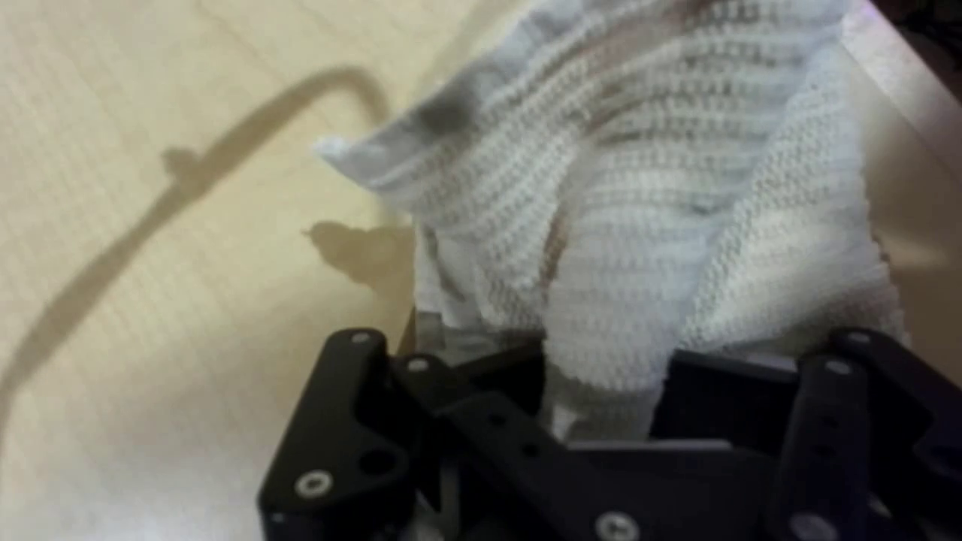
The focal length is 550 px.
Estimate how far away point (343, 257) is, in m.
0.159
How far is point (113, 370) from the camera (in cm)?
15.6
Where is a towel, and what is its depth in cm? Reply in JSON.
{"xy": [622, 171], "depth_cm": 12.2}
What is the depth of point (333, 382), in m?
0.109
